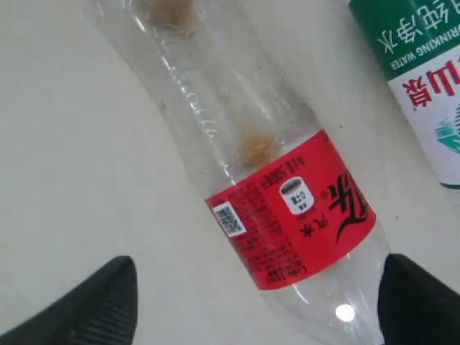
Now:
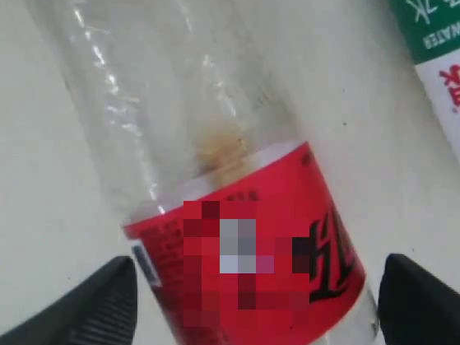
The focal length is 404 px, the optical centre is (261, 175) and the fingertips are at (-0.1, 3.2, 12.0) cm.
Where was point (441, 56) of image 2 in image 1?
[403, 74]
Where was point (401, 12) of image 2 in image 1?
[375, 47]
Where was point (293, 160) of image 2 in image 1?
[318, 138]
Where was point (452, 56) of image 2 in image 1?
[409, 73]
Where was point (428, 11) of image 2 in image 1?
[392, 46]
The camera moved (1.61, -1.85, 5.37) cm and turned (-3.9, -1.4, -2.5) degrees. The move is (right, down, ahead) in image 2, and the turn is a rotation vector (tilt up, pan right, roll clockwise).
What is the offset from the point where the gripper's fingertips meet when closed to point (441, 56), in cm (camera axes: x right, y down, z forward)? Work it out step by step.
In image 1: (403, 74)
Lens distortion: small
Without the rotation = (403, 74) rotated by (3.9, 1.4, 2.5) degrees = (422, 50)
Parallax in x = 422 - 441 = -19 px
Pixels from centre = 422 - 261 = 161 px
Depth = (focal length * move right - pixels from centre * move ahead) / parallax = (404 * 1.61 - 161 * 5.37) / (-19) = (650.44 - 864.57) / (-19) = -214.13 / (-19) = 11.3 cm
Right of the camera = (x - centre x) * depth / focal length = (441 - 261) * 11.3 / 404 = 5.0 cm
Down from the camera = (y - centre y) * depth / focal length = (56 - 175) * 11.3 / 404 = -3.3 cm
From the fingertips = (right, down, depth) - fingertips = (5.0, -3.3, 11.3) - (-0.1, 3.2, 12.0) = (5.1, -6.5, -0.7) cm
Between the fingers? no
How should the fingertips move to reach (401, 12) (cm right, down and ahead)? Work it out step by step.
In image 1: (375, 47)
Lens distortion: small
Without the rotation = (375, 47) rotated by (3.9, 1.4, 2.5) degrees = (395, 20)
Parallax in y = 20 - 12 = 8 px, too small to triangulate
Depth ~ 11.7 cm
Right of the camera = (x - centre x) * depth / focal length = (401 - 261) * 11.7 / 404 = 4.1 cm
Down from the camera = (y - centre y) * depth / focal length = (12 - 175) * 11.7 / 404 = -4.7 cm
From the fingertips = (right, down, depth) - fingertips = (4.1, -4.7, 11.7) - (-0.1, 3.2, 12.0) = (4.2, -7.9, -0.3) cm
Between the fingers? no
